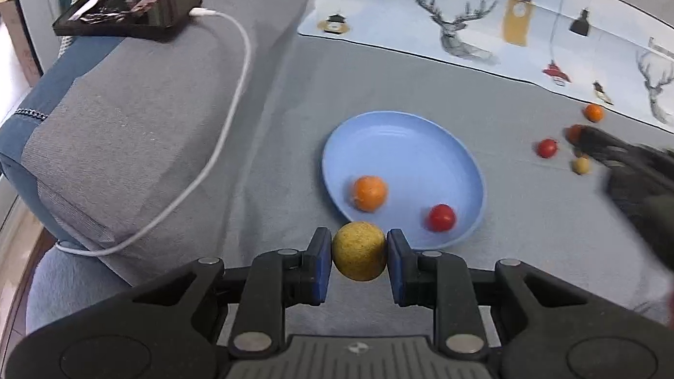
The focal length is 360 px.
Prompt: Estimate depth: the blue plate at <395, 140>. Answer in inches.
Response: 18.3 in

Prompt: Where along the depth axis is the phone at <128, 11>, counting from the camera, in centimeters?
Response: 26.7 cm

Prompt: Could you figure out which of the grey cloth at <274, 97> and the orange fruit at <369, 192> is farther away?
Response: The grey cloth

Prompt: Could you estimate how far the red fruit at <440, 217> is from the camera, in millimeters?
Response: 381 mm

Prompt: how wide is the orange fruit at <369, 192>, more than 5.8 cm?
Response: No

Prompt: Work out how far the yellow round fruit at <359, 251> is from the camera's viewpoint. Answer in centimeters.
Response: 12.8 cm

